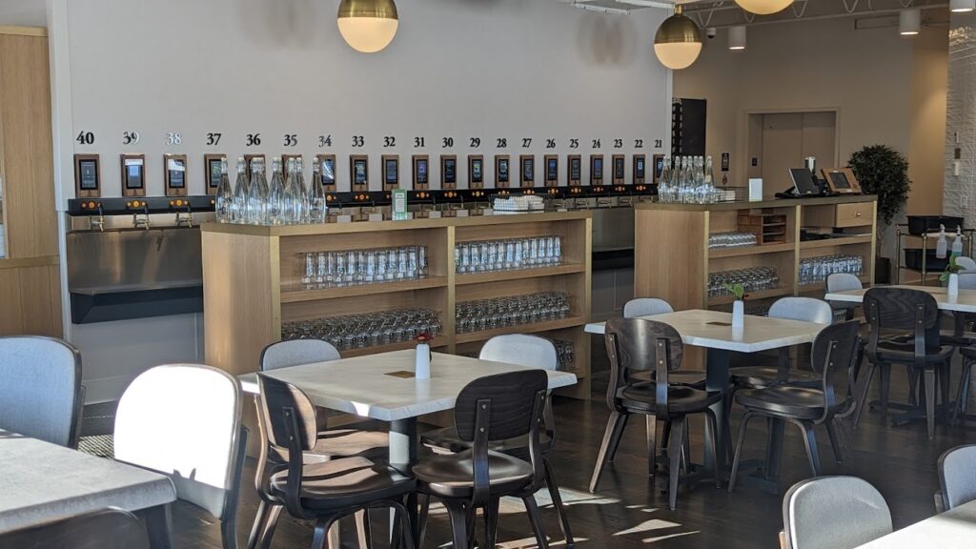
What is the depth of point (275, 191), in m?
6.082
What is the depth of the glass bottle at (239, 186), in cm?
611.3
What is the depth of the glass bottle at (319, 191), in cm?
621.9
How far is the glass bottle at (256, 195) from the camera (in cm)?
607.4
